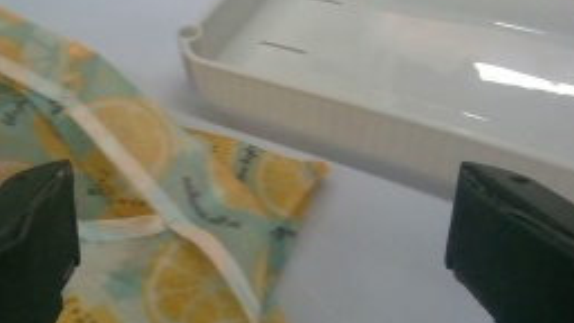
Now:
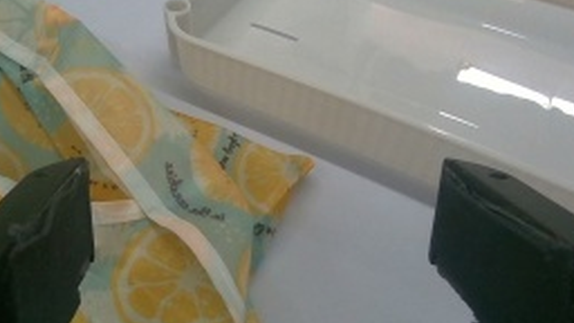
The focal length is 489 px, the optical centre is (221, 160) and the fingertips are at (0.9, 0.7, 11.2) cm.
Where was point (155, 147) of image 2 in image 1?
[173, 164]
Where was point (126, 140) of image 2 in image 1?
[147, 159]
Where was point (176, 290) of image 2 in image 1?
[198, 295]
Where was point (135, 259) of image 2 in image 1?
[162, 268]
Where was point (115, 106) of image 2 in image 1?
[135, 129]
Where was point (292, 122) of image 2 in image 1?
[307, 131]
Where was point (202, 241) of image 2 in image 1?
[220, 248]
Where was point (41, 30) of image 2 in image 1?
[65, 65]
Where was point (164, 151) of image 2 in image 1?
[182, 166]
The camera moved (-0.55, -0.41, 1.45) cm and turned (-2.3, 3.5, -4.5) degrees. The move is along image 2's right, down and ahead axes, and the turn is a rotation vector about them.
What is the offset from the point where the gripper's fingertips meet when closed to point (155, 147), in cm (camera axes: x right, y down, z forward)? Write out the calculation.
Match in image 1: (173, 164)
Lens distortion: small, but the point shifts too little to triangulate reliably
Depth ≈ 18.8 cm
Right of the camera = (x - centre x) × depth / focal length = (155 - 221) × 18.8 / 489 = -2.5 cm
Down from the camera = (y - centre y) × depth / focal length = (147 - 160) × 18.8 / 489 = -0.5 cm
Offset = (right, down, depth) - fingertips = (-2.5, -0.5, 18.8) - (0.9, 0.7, 11.2) = (-3.4, -1.2, 7.6) cm
If I closed now, would that point be between the fingertips? no
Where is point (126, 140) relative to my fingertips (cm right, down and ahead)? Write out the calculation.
Match in image 1: (147, 159)
Lens distortion: small
Corrected for the turn = (147, 159) rotated by (2.3, -3.5, 4.5) degrees = (117, 132)
Shift in x = 117 - 126 = -9 px, too small to triangulate
Depth ≈ 18.7 cm
Right of the camera = (x - centre x) × depth / focal length = (126 - 221) × 18.7 / 489 = -3.6 cm
Down from the camera = (y - centre y) × depth / focal length = (140 - 160) × 18.7 / 489 = -0.8 cm
Offset = (right, down, depth) - fingertips = (-3.6, -0.8, 18.7) - (0.9, 0.7, 11.2) = (-4.5, -1.5, 7.5) cm
If I closed now, would that point be between the fingertips? no
